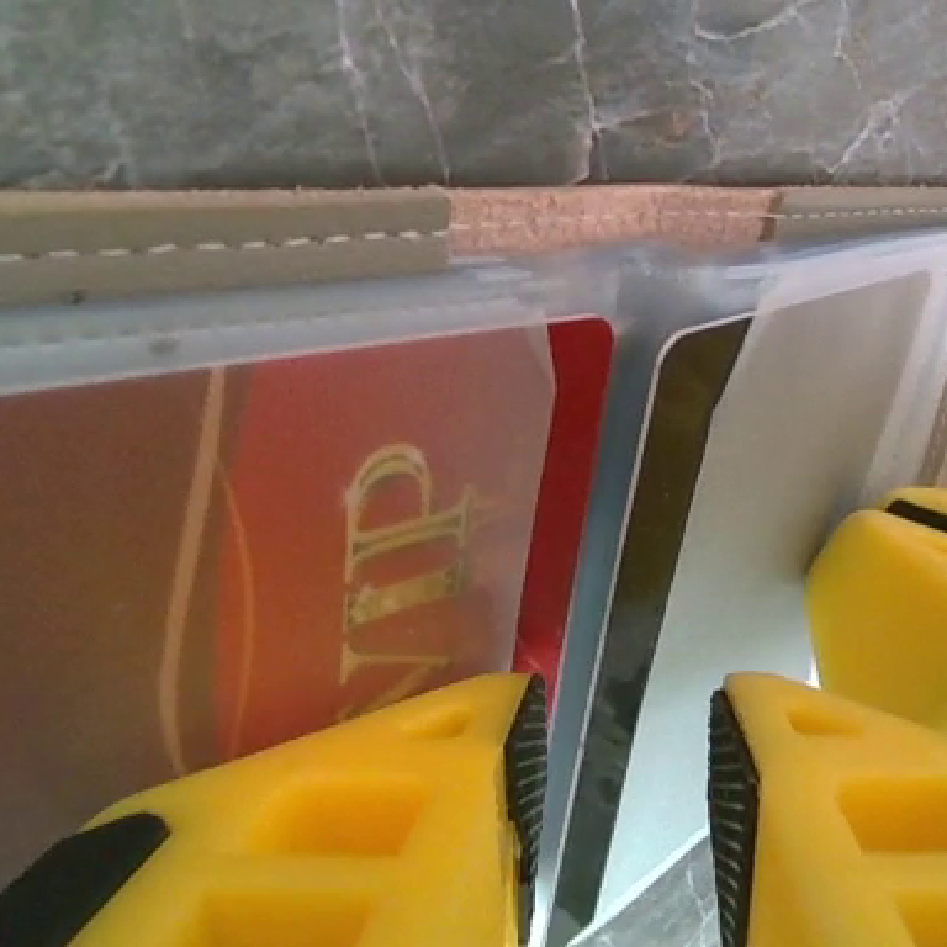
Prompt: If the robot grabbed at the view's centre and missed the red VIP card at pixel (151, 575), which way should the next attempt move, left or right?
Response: left

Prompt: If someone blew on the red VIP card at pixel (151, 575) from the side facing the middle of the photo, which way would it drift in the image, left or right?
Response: left

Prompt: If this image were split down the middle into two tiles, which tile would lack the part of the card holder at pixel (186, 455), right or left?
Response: right

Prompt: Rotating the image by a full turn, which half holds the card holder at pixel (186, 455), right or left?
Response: left

